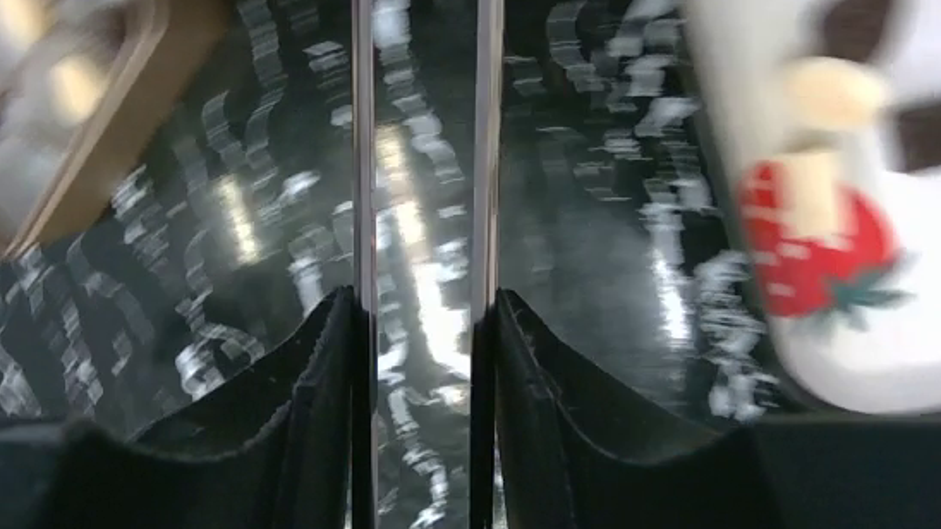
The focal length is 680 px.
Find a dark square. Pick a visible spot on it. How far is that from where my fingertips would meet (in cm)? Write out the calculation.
Where the fingertips would meet: at (424, 303), depth ~ 14.9 cm
Dark square: at (931, 129), depth ~ 26.4 cm
Ahead = object depth - fingertip depth = 26.4 - 14.9 = 11.5 cm
Right of the fingertips ~ 20.0 cm
Down from the fingertips ~ -5.3 cm
Distance = sqrt(ahead**2 + right**2 + down**2) = sqrt(11.5**2 + 20.0**2 + (-5.3)**2) = 23.7 cm
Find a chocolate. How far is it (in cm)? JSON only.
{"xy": [856, 19], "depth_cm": 25.7}
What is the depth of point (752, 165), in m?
0.281
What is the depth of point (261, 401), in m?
0.085
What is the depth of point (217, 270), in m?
0.392
